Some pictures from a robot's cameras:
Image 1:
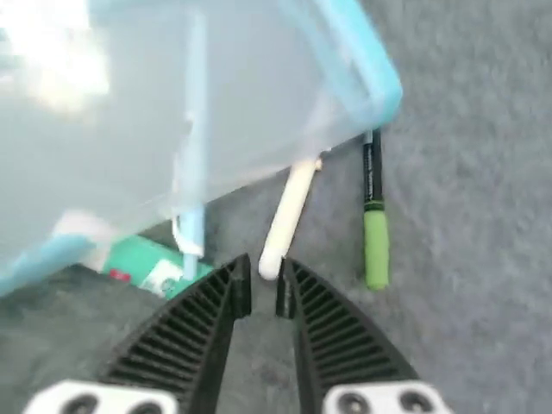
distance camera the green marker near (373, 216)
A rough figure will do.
Maybe 0.21 m.
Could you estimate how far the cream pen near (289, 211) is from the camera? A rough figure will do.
0.20 m from the camera.
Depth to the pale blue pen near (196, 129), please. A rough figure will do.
Looks like 0.20 m.
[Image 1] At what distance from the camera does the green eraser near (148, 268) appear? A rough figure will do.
It's 0.17 m away.
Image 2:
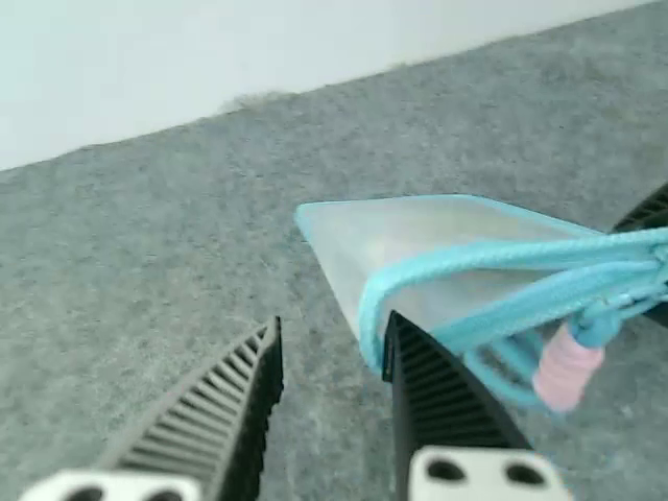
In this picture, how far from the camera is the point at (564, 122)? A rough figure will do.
About 0.31 m from the camera.
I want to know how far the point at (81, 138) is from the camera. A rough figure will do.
It's about 0.41 m away.
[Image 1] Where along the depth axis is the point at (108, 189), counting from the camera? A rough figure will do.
Approximately 0.18 m.
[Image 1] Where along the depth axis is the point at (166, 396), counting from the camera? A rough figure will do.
Depth: 0.07 m.
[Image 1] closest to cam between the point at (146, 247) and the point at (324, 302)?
Closer: the point at (324, 302)
